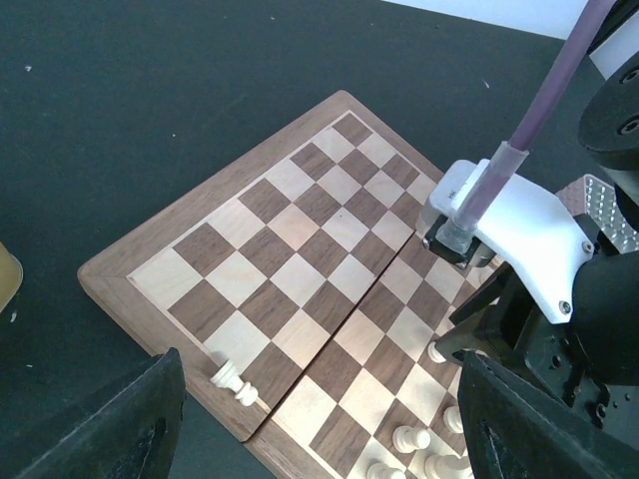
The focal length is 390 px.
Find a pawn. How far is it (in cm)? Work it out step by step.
Pixel: (227, 378)
Opposite edges: (219, 370), (254, 401)
Size in the image = √((254 − 219)² + (401 − 370)²) = 47 px
True size ≈ 2.8 cm
Distance from the camera = focal length × true size ÷ size in the image = 390 × 2.8 ÷ 47 = 23.2 cm
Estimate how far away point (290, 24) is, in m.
0.448
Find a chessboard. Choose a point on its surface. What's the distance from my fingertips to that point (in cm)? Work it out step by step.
Where the fingertips would meet: pixel (323, 376), depth ≈ 9.6 cm
Chessboard: pixel (250, 271), depth ≈ 26.8 cm
Ahead = object depth − fingertip depth = 26.8 − 9.6 = 17.2 cm
Right of the fingertips ≈ -4.9 cm
Down from the fingertips ≈ -1.2 cm
Total distance = √(ahead² + right² + down²) = √(17.2² + (-4.9)² + (-1.2)²) = 17.9 cm
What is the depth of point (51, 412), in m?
0.217
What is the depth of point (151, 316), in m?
0.234
